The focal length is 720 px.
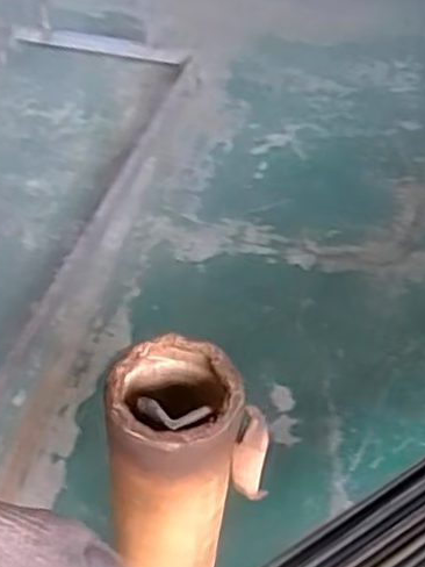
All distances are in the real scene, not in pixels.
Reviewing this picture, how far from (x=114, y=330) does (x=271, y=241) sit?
0.56 m

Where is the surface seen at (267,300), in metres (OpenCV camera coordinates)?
(0.145, 0.048, 1.962)

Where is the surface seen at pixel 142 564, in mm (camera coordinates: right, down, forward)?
(-54, 217, 538)

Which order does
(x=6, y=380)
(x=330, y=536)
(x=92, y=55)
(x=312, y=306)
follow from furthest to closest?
(x=92, y=55), (x=312, y=306), (x=6, y=380), (x=330, y=536)

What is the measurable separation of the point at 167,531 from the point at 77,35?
2563 mm

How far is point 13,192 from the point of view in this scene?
228.7cm

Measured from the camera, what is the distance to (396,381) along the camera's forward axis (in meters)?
1.82

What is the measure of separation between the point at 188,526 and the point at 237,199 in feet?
6.00

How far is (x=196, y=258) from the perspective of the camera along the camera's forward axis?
81.97 inches

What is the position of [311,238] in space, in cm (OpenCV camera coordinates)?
(28.6, -12.7, 216.3)

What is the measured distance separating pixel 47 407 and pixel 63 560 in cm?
133.8

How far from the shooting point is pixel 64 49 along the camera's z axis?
2.75 m

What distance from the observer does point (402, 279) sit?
6.750 ft

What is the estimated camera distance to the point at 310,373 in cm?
179.8

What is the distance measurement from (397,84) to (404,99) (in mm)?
81

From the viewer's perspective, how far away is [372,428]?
1666 mm

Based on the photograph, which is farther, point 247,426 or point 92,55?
point 92,55

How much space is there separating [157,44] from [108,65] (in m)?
0.20

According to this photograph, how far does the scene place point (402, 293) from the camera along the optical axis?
6.629 feet

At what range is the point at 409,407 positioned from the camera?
1696 mm

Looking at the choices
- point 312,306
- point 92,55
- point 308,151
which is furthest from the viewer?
point 92,55

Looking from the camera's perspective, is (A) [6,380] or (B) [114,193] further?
(B) [114,193]
